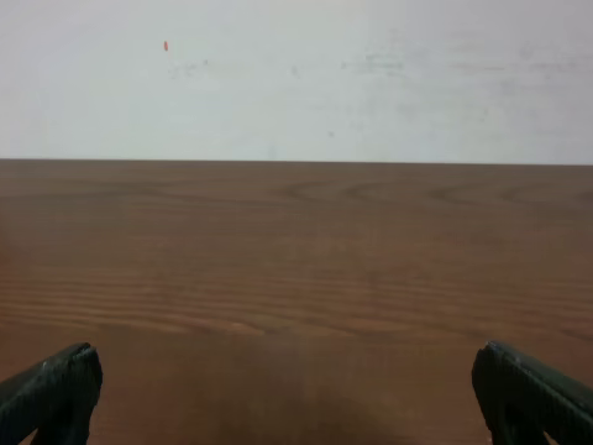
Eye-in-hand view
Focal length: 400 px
Query: Give an estimate of the distance between the pale wall at (299, 74) and the spot at pixel (499, 393). Give it in inches.
Result: ~20.7 inches.
Query: What's the as-the-crow-flies distance from the spot at pixel (213, 257) to the spot at pixel (59, 334)? Give it in inches.
Result: ~5.9 inches.
Query: How far off is the pale wall at (299, 74) from whoever took this picture? Give it in inches.
Result: ~21.7 inches.
Query: Work out how much farther the spot at pixel (277, 147) lies from the camera than the spot at pixel (340, 360) does. Give it in inches.
Result: ~12.1 inches.
Query: From the camera, how far is the spot at pixel (59, 334)? Give it in inches.
Result: ~12.5 inches.
